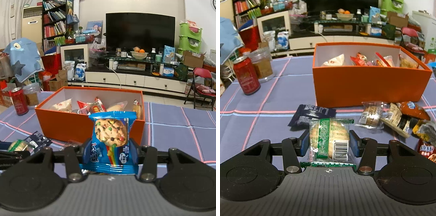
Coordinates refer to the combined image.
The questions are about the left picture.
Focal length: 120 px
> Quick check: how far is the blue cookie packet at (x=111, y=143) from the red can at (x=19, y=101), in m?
0.495 meters
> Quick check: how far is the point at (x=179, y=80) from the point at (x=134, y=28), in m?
0.962 meters
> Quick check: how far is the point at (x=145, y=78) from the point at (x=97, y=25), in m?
1.349 meters
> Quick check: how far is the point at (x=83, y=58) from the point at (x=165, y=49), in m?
1.198 meters
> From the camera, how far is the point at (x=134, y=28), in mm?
1469 millimeters
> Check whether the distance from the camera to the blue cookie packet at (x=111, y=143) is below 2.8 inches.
no
